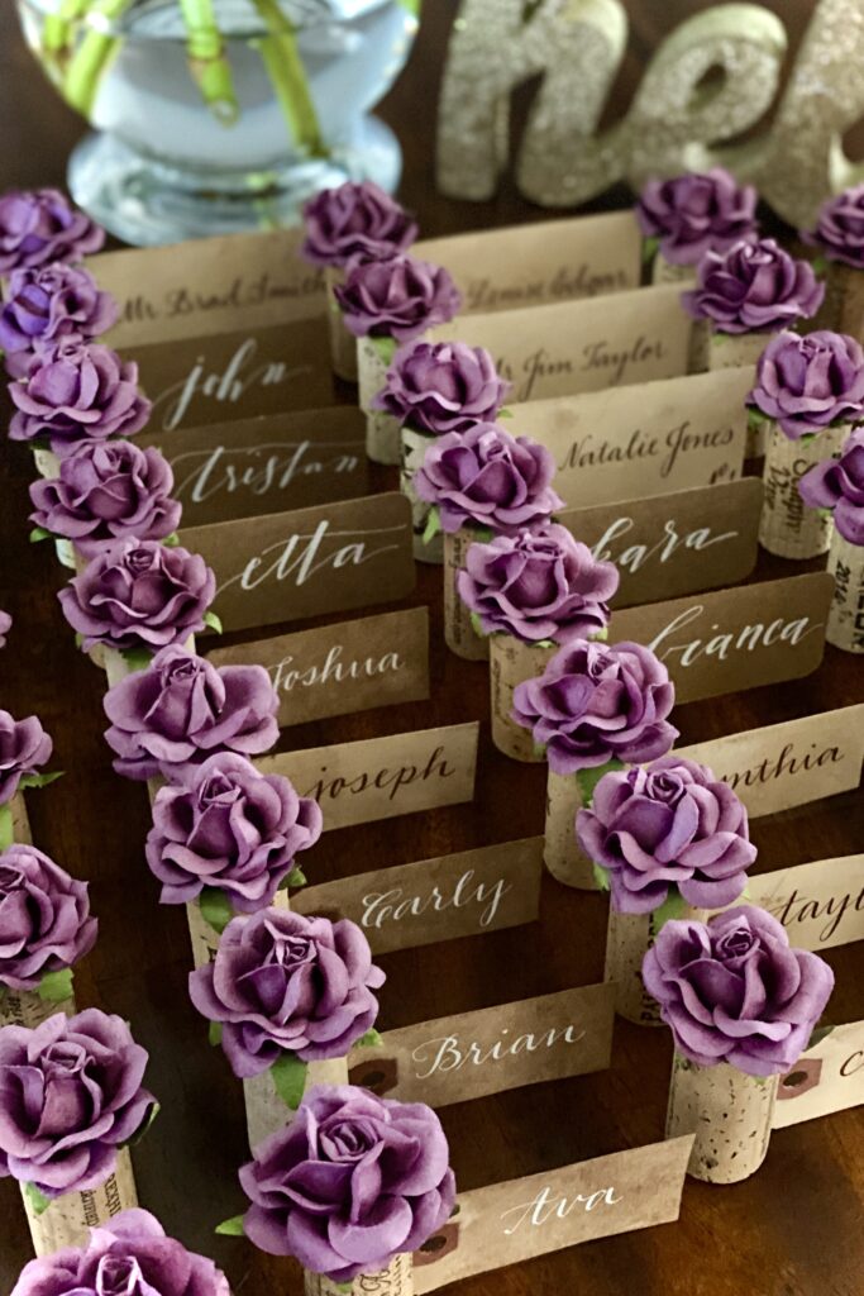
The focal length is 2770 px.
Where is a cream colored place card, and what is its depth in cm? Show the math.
Pixel: (554, 1211)
Opposite edges: (415, 1261), (690, 1157)
Apparent span = sqrt((690 - 415)^2 + (1261 - 1157)^2) = 294 px
Actual span ≈ 6.3 cm
Depth = focal length * actual span / apparent span = 2770 * 6.3 / 294 = 59.4 cm
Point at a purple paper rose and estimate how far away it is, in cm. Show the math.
Pixel: (348, 1183)
Opposite edges: (246, 1225), (447, 1147)
Apparent span = sqrt((447 - 246)^2 + (1225 - 1147)^2) = 216 px
Actual span ≈ 4.3 cm
Depth = focal length * actual span / apparent span = 2770 * 4.3 / 216 = 55.1 cm
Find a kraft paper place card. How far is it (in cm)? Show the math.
Pixel: (491, 1048)
Opposite edges: (348, 1077), (612, 1020)
Apparent span = sqrt((612 - 348)^2 + (1077 - 1020)^2) = 270 px
Actual span ≈ 6.2 cm
Depth = focal length * actual span / apparent span = 2770 * 6.2 / 270 = 63.6 cm
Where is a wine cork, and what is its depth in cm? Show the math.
Pixel: (720, 1119)
Opposite edges: (677, 1053), (746, 1178)
Apparent span = sqrt((746 - 677)^2 + (1178 - 1053)^2) = 143 px
Actual span ≈ 3.2 cm
Depth = focal length * actual span / apparent span = 2770 * 3.2 / 143 = 62.0 cm
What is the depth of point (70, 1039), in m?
0.57
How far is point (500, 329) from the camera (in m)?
0.83
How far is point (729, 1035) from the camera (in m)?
0.58
